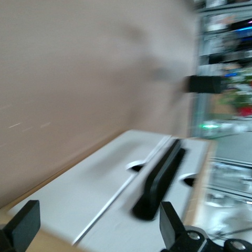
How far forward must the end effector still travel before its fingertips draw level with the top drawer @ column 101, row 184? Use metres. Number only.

0.126

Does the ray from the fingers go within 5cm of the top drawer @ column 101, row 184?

Yes

